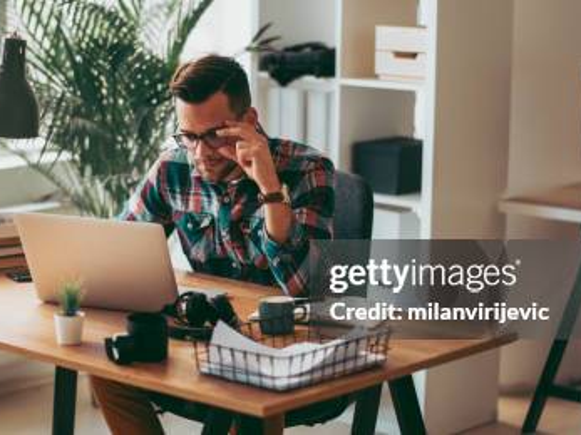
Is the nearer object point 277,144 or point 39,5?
point 277,144

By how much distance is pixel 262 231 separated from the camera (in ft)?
11.0

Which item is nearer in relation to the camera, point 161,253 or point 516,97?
point 161,253

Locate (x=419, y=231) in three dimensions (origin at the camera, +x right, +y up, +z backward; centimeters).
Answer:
(40, -4, -459)

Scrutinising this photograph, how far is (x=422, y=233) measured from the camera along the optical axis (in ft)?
14.6

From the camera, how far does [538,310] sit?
204 inches

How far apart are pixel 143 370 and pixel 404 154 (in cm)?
199

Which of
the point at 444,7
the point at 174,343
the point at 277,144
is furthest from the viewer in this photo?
the point at 444,7

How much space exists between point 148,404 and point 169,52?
1.63 metres

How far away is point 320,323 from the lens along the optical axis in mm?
3007

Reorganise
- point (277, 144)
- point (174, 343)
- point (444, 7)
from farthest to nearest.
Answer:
point (444, 7) > point (277, 144) > point (174, 343)

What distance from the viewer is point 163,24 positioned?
4.82m

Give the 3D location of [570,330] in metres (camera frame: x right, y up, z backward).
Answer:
(0.89, -0.36, -4.71)

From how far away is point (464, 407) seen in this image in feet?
15.3

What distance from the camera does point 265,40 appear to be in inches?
178

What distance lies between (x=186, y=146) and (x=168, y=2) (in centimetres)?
153

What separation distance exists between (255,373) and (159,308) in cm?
57

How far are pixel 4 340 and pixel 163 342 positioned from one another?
367 millimetres

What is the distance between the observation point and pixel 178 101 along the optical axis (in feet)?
10.9

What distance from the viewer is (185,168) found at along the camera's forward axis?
140 inches

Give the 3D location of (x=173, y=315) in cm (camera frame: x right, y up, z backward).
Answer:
(-25, -21, -308)

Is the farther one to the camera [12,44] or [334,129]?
[334,129]

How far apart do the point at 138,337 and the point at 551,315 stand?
266 cm
